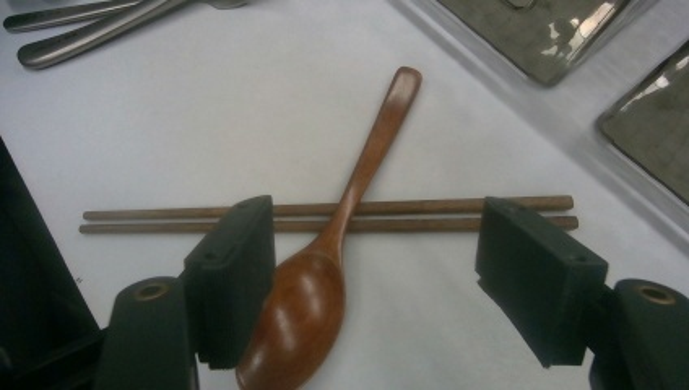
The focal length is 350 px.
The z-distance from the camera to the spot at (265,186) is 19.0 cm.
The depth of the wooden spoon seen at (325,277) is 15.7 cm.
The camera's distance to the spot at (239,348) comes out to 7.3 cm.
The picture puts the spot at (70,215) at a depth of 18.7 cm.
